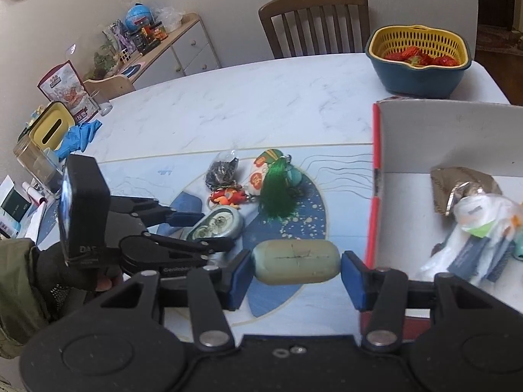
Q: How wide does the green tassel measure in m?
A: 0.035 metres
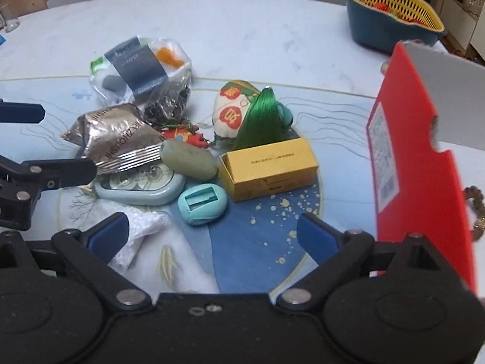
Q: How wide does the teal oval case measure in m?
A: 0.039 metres
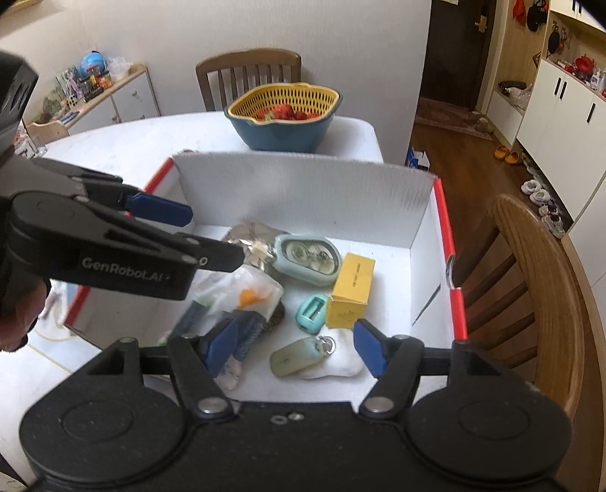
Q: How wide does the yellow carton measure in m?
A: 0.031 metres
